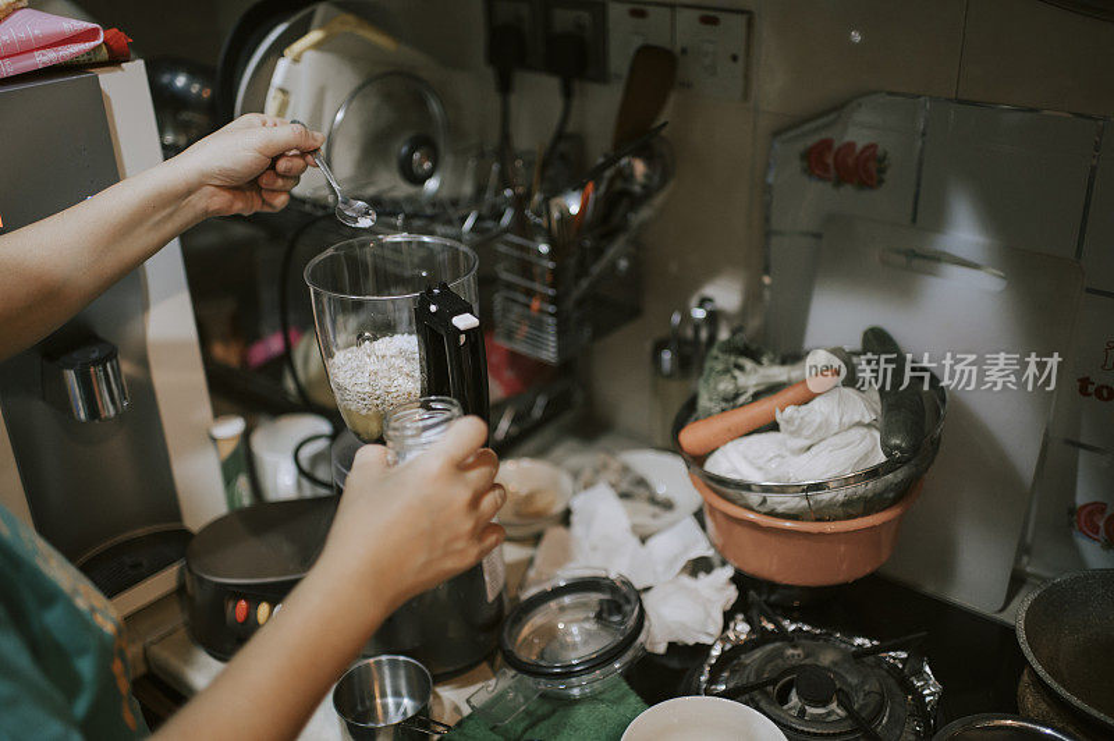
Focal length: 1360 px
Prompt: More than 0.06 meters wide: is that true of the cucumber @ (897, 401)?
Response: nope

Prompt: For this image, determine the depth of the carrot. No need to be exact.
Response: 1.4 meters

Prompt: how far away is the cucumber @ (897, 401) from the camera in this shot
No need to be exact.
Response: 1.3 meters

